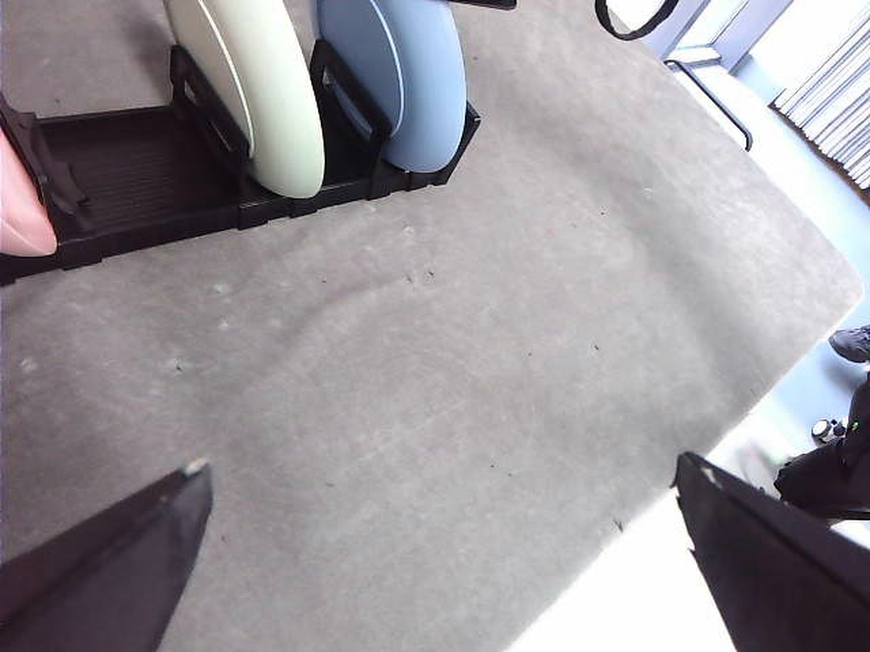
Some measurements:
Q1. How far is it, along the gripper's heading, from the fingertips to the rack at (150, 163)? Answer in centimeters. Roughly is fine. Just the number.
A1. 37

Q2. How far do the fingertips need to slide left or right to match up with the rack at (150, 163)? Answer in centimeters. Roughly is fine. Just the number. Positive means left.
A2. +22

